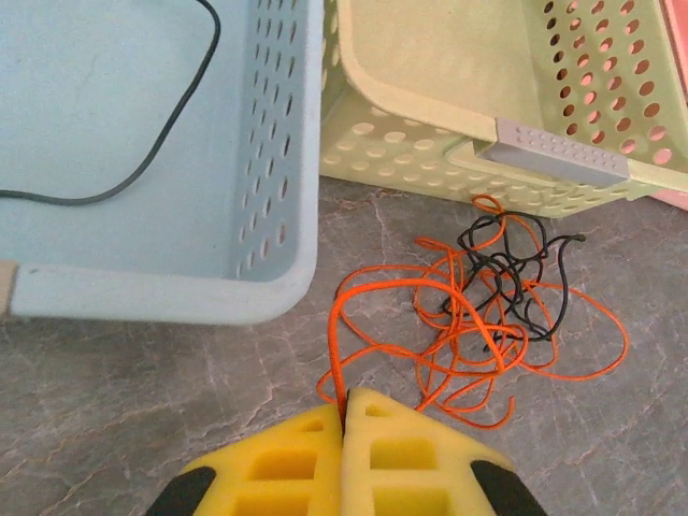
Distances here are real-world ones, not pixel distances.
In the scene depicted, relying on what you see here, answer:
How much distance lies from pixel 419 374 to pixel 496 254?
8.9 cm

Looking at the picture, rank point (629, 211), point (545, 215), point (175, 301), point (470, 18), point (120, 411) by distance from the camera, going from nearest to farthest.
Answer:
1. point (175, 301)
2. point (120, 411)
3. point (545, 215)
4. point (470, 18)
5. point (629, 211)

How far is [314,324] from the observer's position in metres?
0.197

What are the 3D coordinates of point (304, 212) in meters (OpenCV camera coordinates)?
(-0.009, -0.013, 0.114)

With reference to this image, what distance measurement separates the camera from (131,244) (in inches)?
6.71

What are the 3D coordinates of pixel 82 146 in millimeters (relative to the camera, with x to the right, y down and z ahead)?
(-105, -46, 172)

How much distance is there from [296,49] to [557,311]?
8.80 inches

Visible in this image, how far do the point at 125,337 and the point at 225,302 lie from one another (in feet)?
0.289

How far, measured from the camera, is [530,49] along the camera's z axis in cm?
32.0

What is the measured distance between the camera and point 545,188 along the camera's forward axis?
0.748 ft

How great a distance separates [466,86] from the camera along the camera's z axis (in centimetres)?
27.9

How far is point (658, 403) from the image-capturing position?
0.284 meters

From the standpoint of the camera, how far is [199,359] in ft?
0.566

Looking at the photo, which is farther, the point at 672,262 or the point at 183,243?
the point at 672,262

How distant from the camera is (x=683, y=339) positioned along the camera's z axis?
1.033 ft

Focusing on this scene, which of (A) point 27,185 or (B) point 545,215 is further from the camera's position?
(B) point 545,215

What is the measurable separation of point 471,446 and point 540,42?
339 mm
